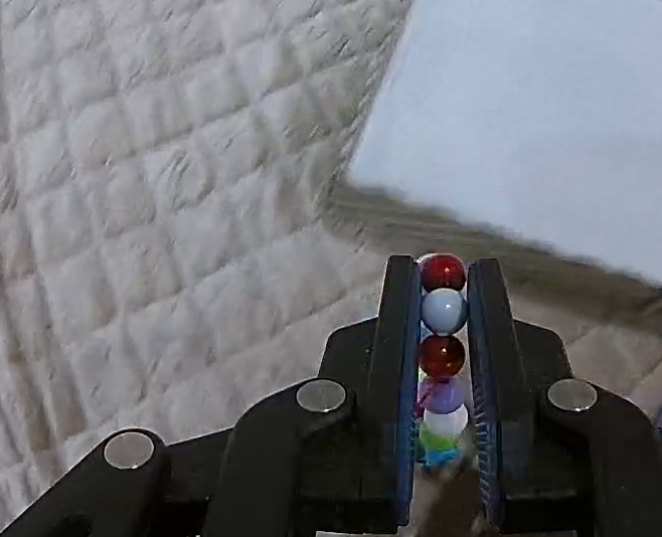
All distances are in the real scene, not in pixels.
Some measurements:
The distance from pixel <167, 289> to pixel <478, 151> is 6.2 in.
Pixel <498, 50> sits 12.2 in from the camera.
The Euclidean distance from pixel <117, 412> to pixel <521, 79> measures 10.0 in.
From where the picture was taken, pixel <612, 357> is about 10.2 in away.
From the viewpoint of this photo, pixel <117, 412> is 9.3 in away.
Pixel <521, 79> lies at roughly 12.0 in from the camera.
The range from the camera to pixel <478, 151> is 11.4 in.
